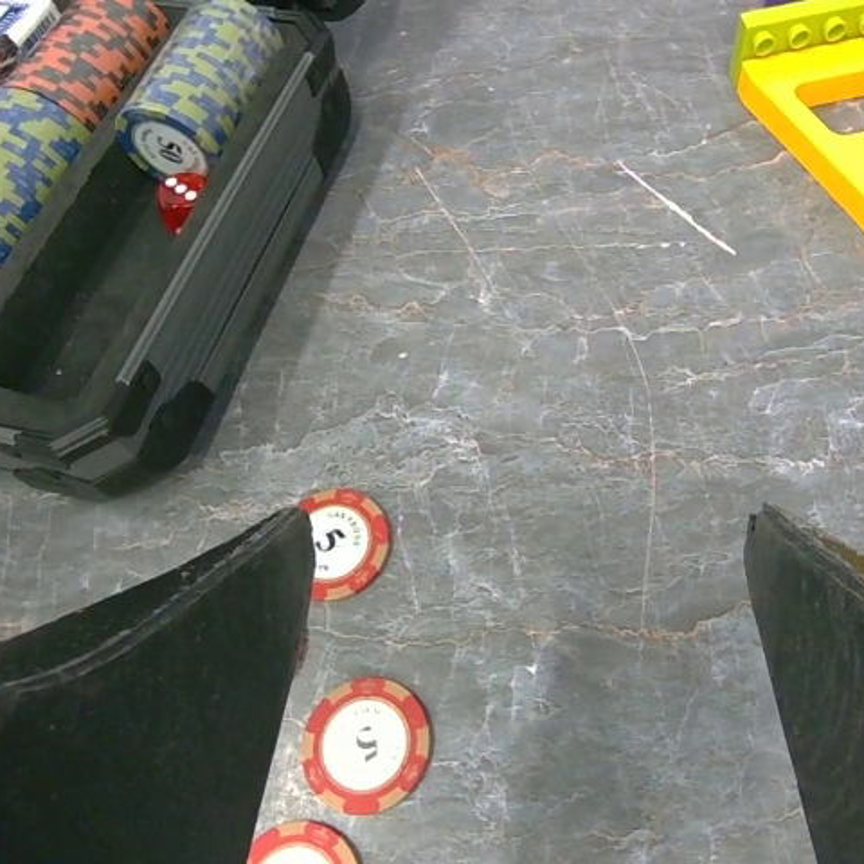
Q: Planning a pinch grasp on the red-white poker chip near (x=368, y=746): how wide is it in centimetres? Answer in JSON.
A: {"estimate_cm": 4.0}
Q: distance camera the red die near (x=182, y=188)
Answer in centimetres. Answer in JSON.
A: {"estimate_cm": 28.2}
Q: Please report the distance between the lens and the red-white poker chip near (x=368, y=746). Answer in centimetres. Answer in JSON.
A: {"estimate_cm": 23.7}
